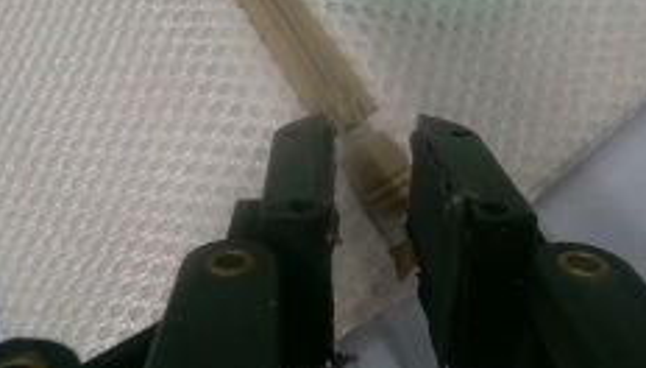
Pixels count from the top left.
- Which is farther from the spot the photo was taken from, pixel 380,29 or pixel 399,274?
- pixel 380,29
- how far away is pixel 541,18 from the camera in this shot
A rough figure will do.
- approximately 140 millimetres
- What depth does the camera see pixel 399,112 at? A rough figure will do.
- approximately 112 millimetres
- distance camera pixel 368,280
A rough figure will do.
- approximately 104 millimetres
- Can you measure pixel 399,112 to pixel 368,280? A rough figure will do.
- approximately 31 millimetres
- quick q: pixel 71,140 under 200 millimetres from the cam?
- yes
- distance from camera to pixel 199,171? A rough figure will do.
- approximately 115 millimetres
